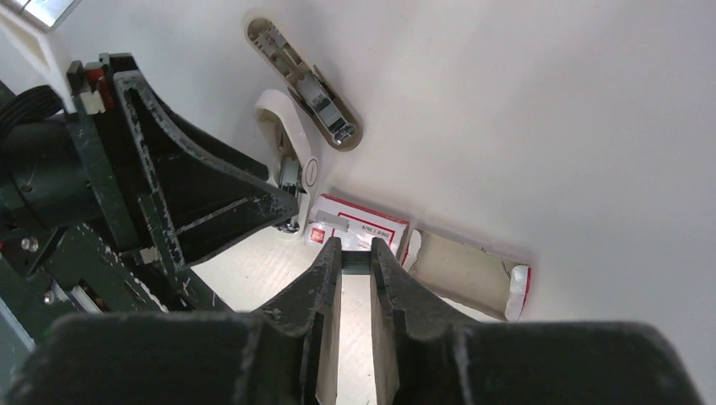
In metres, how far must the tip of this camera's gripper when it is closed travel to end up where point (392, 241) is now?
0.093

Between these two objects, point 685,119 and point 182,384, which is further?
point 685,119

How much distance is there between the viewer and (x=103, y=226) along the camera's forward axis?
337 millimetres

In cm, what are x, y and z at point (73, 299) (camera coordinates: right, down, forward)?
(-26.4, 8.9, 32.8)

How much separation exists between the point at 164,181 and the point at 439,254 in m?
0.172

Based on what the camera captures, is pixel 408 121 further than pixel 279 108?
Yes

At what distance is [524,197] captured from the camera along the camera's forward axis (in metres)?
0.237

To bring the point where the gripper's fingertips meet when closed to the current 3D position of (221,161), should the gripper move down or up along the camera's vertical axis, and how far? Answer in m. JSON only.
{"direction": "up", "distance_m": 0.039}

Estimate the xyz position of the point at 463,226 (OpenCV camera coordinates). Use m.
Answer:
(0.069, 0.016, 0.246)

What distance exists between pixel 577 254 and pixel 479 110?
0.113m

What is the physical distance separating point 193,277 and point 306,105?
0.172 m

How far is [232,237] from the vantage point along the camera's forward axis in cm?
21.4

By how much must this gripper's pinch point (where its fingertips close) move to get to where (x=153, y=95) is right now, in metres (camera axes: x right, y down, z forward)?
(-0.090, -0.064, 0.009)

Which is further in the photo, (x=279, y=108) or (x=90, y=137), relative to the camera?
(x=279, y=108)

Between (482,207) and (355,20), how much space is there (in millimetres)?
173

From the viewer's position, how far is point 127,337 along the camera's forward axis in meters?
0.033

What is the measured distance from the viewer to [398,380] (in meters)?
0.056

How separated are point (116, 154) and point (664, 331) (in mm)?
309

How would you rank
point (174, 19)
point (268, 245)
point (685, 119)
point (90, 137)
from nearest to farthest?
point (90, 137) < point (685, 119) < point (268, 245) < point (174, 19)

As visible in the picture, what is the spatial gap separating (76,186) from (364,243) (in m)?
0.160

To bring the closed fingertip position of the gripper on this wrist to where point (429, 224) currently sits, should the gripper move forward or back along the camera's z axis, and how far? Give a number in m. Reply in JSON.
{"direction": "forward", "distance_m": 0.103}

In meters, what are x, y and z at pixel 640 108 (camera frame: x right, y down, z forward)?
(0.173, -0.059, 0.223)

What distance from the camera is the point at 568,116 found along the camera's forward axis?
234 millimetres

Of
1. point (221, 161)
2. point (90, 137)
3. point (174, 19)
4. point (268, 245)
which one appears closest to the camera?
point (90, 137)

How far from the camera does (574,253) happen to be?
226 millimetres

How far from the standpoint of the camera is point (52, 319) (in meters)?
0.331

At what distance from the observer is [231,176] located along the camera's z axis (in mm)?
201
